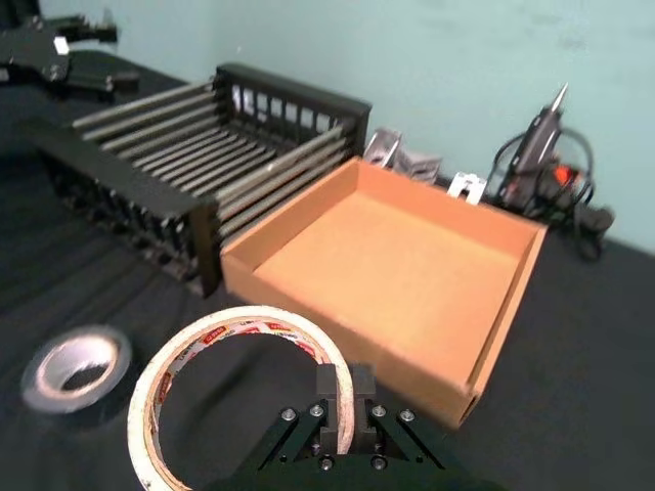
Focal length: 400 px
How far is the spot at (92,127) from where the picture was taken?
Roughly 0.394 m.

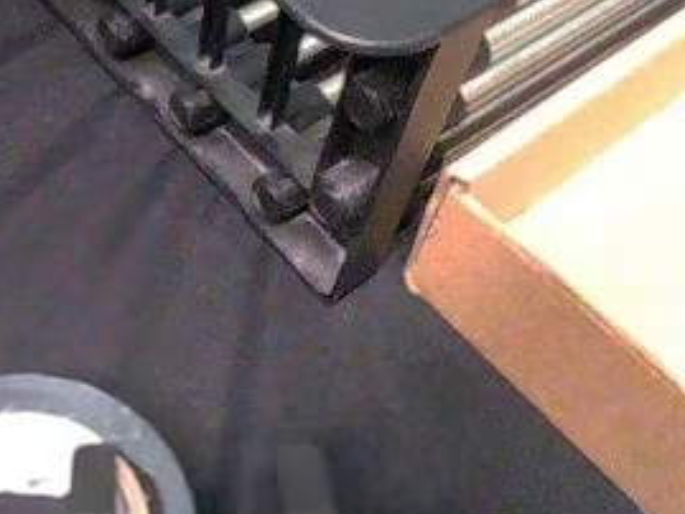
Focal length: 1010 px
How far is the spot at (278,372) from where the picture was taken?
Roughly 0.222 m.

